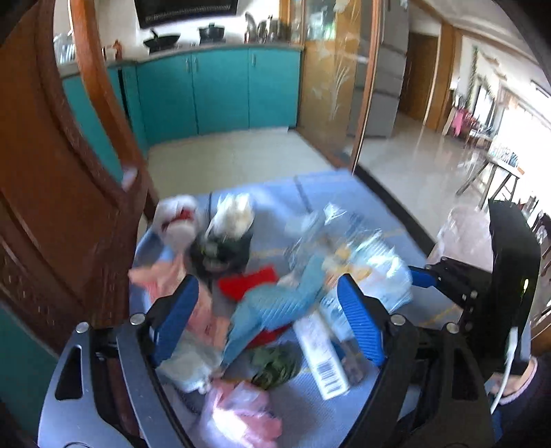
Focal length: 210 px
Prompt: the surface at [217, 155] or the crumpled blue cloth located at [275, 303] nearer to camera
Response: the crumpled blue cloth located at [275, 303]

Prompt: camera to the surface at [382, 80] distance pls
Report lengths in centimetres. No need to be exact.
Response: 140 cm

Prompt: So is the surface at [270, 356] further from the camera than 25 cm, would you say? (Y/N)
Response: N

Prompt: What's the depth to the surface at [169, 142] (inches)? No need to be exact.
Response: 59 in

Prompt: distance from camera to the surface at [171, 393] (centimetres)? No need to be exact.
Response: 12 cm

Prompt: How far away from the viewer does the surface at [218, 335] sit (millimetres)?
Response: 184 mm

